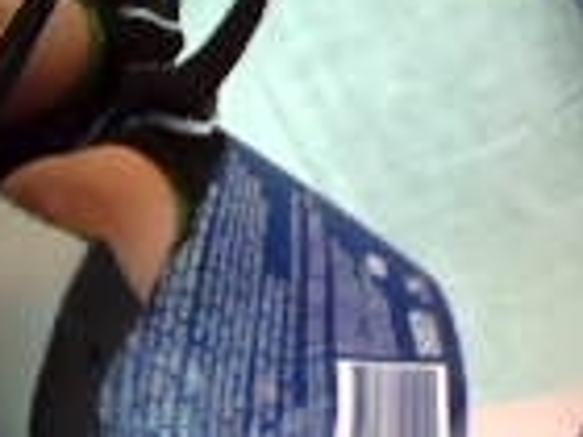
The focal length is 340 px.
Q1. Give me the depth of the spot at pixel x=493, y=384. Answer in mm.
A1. 207

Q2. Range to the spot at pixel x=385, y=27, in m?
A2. 0.129

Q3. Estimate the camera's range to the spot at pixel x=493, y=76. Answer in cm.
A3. 10.9

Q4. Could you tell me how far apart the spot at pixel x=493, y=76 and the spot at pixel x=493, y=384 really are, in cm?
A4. 21.9

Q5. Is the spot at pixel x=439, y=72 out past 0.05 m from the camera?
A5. Yes

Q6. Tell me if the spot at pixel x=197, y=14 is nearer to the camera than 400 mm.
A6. Yes

